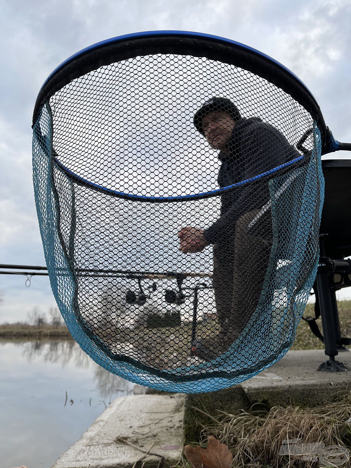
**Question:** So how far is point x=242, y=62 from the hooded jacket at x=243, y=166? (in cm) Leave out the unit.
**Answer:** 41.5

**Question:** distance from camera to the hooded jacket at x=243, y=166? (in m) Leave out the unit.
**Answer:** 1.942

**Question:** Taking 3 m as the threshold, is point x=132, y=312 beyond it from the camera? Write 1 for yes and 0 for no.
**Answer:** 0

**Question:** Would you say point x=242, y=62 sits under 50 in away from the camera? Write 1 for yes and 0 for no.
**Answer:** 0

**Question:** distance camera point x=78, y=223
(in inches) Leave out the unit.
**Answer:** 76.6

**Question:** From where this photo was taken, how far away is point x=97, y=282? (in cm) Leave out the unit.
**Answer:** 185.6

